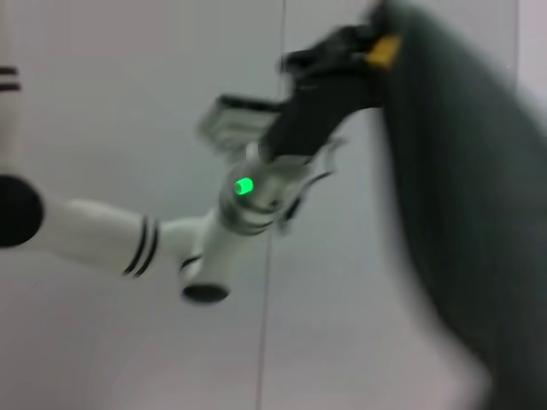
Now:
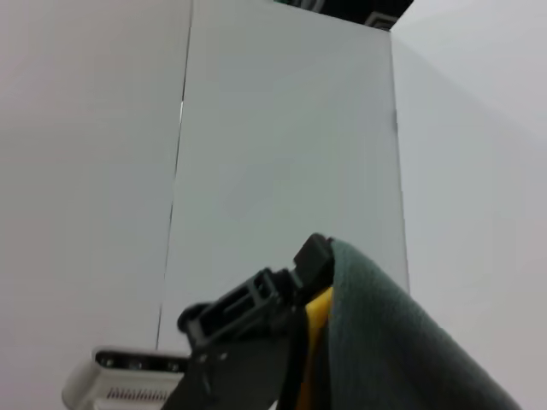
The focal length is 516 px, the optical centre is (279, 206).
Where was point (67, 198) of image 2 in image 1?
[190, 27]
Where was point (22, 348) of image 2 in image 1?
[169, 161]
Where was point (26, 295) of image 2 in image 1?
[166, 117]
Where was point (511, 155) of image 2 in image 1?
out of view
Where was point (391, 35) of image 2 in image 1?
out of view
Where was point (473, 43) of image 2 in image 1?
out of view
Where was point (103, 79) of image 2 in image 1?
out of view
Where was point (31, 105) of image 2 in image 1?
out of view
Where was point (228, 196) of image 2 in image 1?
[335, 19]
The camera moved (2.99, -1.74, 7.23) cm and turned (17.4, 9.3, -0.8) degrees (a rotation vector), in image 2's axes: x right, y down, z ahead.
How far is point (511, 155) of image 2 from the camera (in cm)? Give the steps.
Match in image 1: out of view, so can't triangulate
Estimated depth ≈ 63.7 cm
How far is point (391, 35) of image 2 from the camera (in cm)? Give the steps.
Match in image 1: out of view, so can't triangulate
Estimated depth ≈ 97.8 cm
